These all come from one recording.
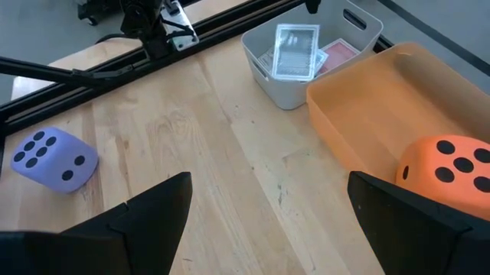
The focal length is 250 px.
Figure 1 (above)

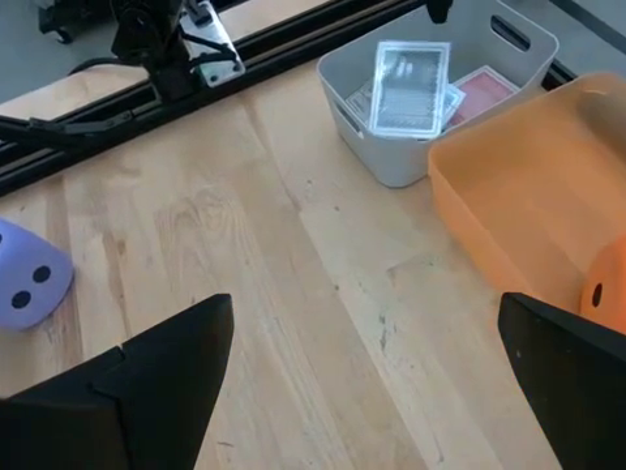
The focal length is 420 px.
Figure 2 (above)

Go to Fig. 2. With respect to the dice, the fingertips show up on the right side of the frame.
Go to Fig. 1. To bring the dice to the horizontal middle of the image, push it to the right.
